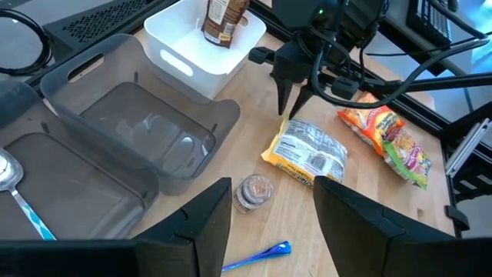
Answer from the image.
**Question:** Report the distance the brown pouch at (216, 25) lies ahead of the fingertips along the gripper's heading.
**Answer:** 42.0 centimeters

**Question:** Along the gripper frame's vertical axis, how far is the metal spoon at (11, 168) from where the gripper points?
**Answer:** down 6.2 centimeters

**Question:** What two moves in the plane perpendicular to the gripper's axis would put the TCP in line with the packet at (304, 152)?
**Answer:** right 7.9 centimeters, down 9.7 centimeters

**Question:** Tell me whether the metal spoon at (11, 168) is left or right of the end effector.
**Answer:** left

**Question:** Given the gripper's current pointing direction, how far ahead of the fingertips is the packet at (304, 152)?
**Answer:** 27.0 centimeters

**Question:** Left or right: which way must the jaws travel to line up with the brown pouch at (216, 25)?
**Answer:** left

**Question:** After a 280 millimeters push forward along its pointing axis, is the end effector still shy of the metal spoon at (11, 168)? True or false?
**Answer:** false

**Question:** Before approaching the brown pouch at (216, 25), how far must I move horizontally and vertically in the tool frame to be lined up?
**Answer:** left 7.2 centimeters, up 10.0 centimeters

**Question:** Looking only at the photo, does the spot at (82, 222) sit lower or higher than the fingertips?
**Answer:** lower

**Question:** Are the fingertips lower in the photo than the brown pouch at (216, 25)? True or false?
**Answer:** true

